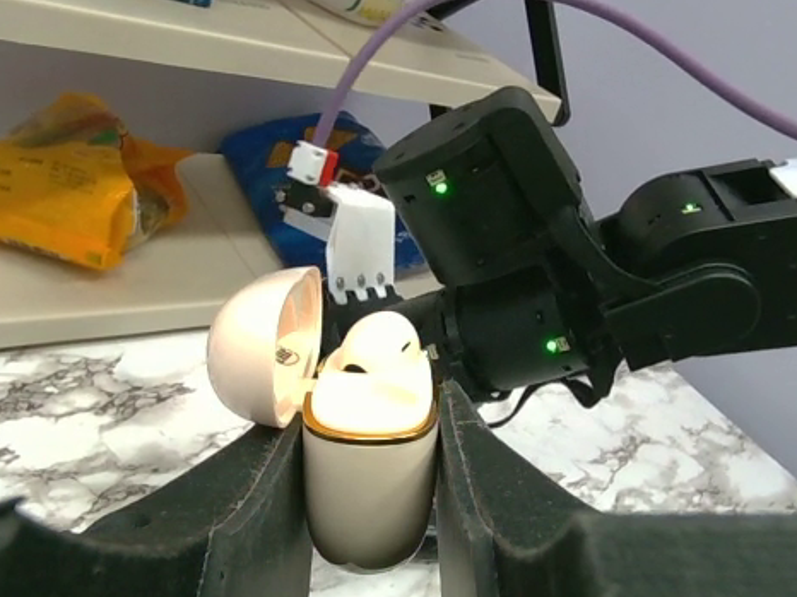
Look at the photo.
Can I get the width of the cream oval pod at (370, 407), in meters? 0.021 meters.
